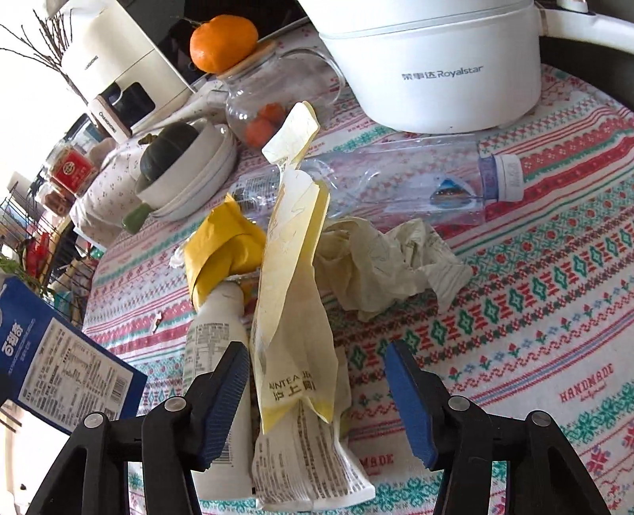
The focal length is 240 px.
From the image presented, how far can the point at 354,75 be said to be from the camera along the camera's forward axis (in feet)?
0.708

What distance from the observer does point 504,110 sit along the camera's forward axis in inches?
7.03

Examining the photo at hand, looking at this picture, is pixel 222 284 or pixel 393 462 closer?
pixel 393 462

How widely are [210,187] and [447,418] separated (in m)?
0.356

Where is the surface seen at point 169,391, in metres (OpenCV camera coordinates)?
(-0.128, 0.112, 0.201)

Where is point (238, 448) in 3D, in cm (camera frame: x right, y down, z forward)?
(-4.3, 10.3, 12.6)

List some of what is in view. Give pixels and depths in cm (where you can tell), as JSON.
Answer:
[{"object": "pale yellow snack pouch", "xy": [293, 285]}, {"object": "glass jar", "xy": [277, 95]}, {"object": "dark squash", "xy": [167, 150], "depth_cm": 31.8}, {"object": "white electric pot", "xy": [436, 60], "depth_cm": 16.0}, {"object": "yellow wrapper", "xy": [222, 246], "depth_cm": 19.2}, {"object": "clear plastic bottle", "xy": [416, 186]}]

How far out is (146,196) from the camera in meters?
0.327

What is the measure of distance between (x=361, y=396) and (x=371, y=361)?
0.070 feet

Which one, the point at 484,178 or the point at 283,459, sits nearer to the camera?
the point at 283,459

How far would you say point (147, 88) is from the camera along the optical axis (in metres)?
0.397

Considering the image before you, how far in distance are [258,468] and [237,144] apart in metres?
0.392

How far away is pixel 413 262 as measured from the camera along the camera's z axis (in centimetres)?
14.9

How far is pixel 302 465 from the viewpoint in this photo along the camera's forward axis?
0.114m

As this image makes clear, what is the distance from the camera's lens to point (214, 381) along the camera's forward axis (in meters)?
0.082

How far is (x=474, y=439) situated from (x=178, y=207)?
38.4 cm

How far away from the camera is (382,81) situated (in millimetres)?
200

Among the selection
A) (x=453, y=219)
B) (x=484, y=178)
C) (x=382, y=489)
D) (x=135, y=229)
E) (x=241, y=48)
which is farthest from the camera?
(x=135, y=229)
